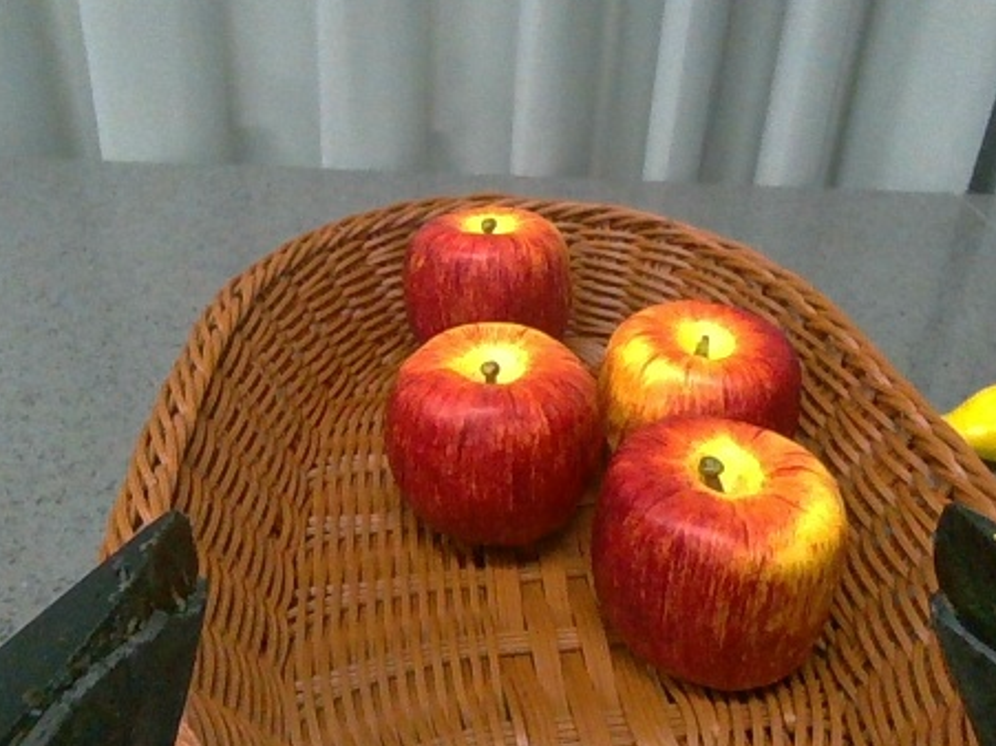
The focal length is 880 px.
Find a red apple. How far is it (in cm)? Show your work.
Pixel: (482, 265)
Opposite edges: (404, 274), (568, 271)
Apparent size = √((568 − 404)² + (274 − 271)²) = 164 px
Physical size ≈ 6.6 cm
Distance = focal length × physical size ÷ apparent size = 880 × 6.6 ÷ 164 = 35.4 cm
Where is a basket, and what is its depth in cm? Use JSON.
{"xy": [405, 687], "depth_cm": 24.3}
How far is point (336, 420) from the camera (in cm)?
35.9
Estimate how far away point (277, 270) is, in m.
0.359
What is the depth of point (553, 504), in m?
0.271
